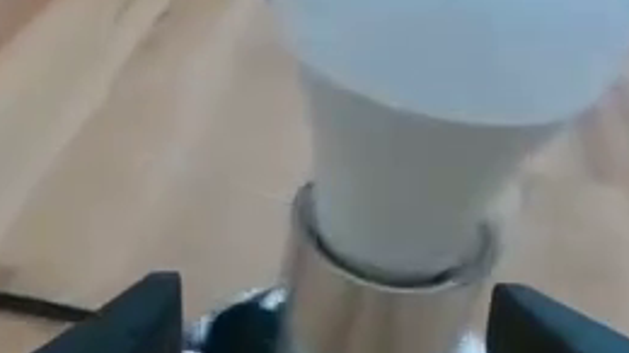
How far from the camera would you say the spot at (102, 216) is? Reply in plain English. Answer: The spot at (102, 216) has a depth from the camera of 267mm.
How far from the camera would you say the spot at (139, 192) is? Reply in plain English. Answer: The spot at (139, 192) has a depth from the camera of 281mm.
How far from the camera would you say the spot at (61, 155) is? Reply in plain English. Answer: The spot at (61, 155) has a depth from the camera of 293mm.
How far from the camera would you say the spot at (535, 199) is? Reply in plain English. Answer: The spot at (535, 199) has a depth from the camera of 305mm.
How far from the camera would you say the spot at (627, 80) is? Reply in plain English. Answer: The spot at (627, 80) has a depth from the camera of 398mm.
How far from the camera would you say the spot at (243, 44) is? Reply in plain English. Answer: The spot at (243, 44) has a depth from the camera of 382mm.
